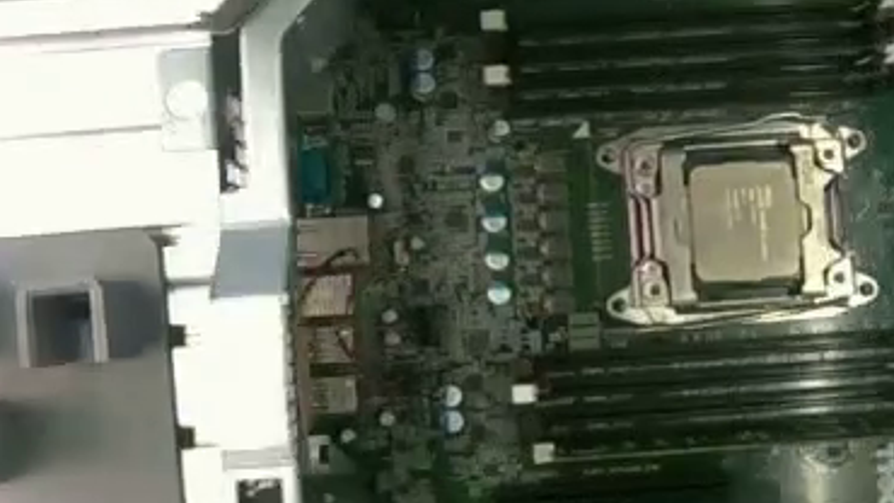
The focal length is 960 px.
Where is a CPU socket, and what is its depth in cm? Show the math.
Location: (733, 204)
Opposite edges: (728, 126), (744, 319)
Size in pixels = √((744 − 728)² + (319 − 126)²) = 194 px
Real size ≈ 7.2 cm
Distance = focal length × real size / size in pixels = 960 × 7.2 / 194 = 35.6 cm
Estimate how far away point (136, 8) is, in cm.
37.6
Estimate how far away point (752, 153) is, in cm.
35.6
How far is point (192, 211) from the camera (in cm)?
37.3
